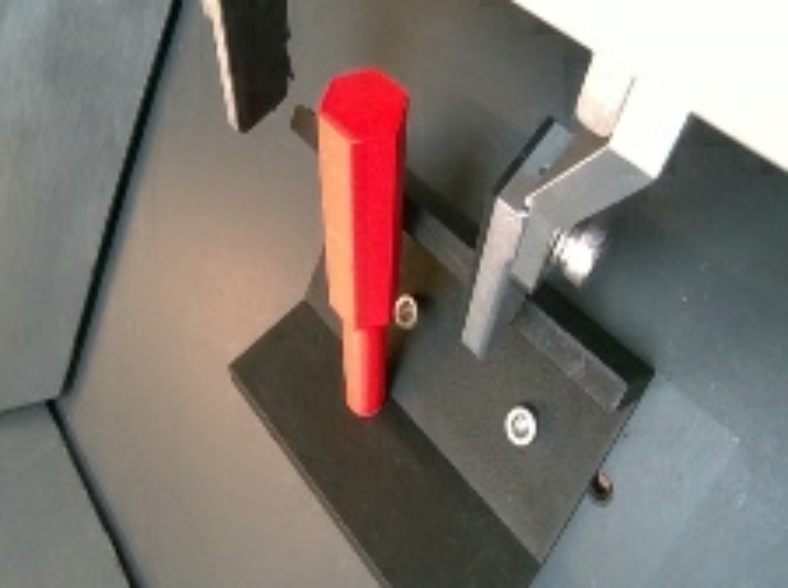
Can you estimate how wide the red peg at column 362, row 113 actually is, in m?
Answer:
That'd be about 0.019 meters.
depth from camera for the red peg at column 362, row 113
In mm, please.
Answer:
Its depth is about 129 millimeters.
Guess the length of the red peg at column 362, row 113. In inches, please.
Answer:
Roughly 3.8 inches.
